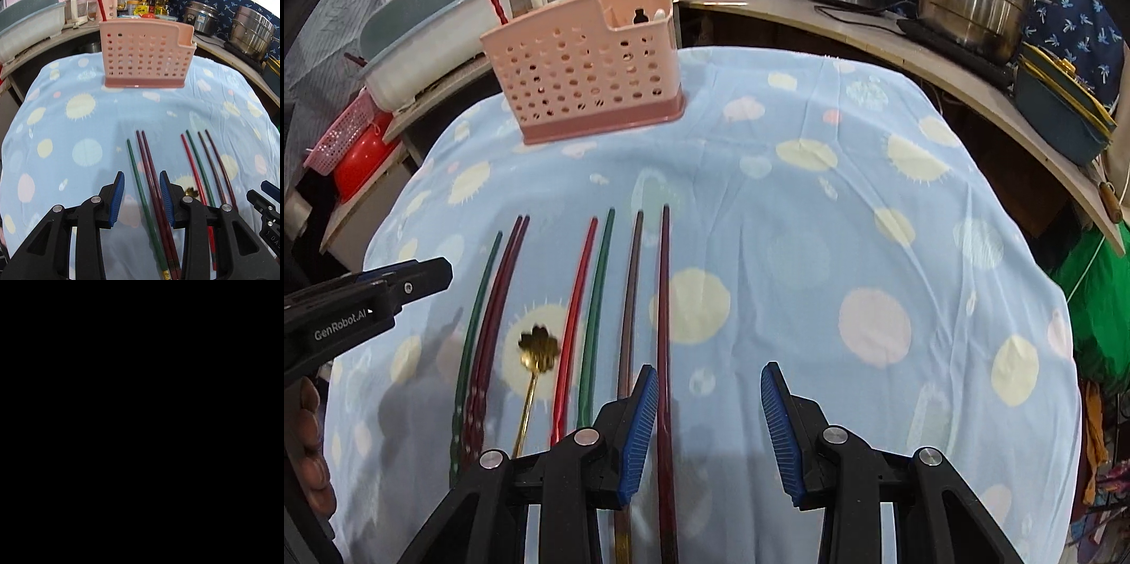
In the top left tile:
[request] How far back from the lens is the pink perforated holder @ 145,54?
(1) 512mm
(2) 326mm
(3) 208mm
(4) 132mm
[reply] 3
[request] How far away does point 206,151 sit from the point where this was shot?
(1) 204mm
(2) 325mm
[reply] 1
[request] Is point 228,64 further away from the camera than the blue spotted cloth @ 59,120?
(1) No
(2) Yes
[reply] 2
